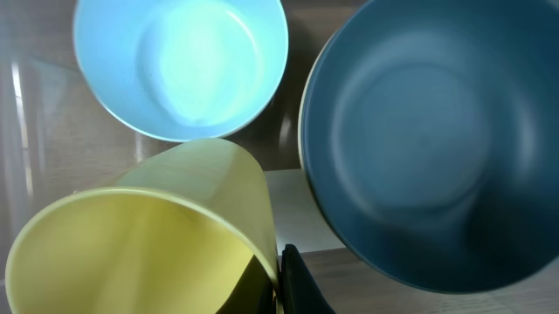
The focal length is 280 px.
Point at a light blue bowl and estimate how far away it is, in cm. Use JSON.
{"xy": [183, 58], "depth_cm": 20.2}
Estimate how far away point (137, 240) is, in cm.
12.6
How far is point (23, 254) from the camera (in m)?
0.081
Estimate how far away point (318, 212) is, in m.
0.237
